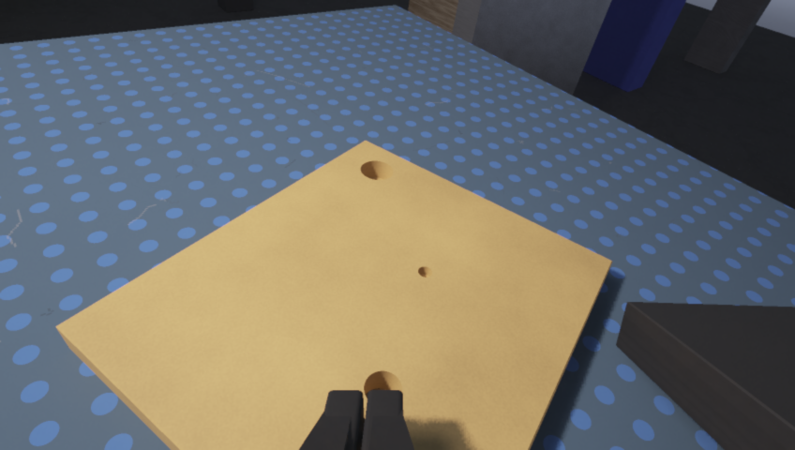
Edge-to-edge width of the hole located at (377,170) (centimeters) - 1.5cm
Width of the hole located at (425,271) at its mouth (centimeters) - 0.5cm
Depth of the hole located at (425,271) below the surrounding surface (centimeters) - 0.4cm
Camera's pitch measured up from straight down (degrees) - 49 deg
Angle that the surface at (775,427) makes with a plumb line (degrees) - 0 deg
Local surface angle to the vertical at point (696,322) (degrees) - 65 deg
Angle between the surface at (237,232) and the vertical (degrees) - 90 deg
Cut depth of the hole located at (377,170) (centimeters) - 1.0cm
